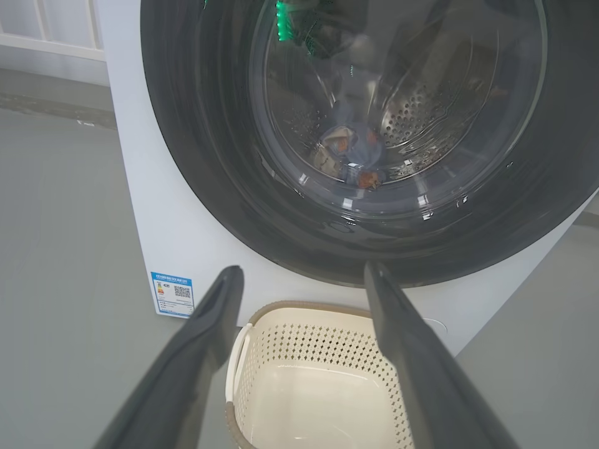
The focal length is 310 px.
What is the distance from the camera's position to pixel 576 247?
3.145ft

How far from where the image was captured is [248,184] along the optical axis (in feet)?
1.171

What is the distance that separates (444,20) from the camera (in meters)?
0.272

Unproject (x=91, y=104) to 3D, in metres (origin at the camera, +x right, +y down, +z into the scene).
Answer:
(-0.712, -0.412, 1.049)

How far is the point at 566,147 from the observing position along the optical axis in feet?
0.923

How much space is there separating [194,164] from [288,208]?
4.63 inches

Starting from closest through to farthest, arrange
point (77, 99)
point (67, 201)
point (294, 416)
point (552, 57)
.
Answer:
point (552, 57), point (294, 416), point (67, 201), point (77, 99)

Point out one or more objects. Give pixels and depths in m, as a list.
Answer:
- clothes (354, 153): 0.404 m

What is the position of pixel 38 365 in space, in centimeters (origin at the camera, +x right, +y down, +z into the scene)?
(-40.5, 22.0, 48.0)

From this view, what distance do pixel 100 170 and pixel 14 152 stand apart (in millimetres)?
278

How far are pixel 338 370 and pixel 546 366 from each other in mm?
429

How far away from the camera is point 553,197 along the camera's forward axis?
309 mm

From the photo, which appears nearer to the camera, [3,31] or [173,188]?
[173,188]

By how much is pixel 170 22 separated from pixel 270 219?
0.718ft

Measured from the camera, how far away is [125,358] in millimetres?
510

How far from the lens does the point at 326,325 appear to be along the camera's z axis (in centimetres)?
50.5

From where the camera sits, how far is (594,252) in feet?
3.117

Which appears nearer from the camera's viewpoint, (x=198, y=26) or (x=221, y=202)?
(x=198, y=26)
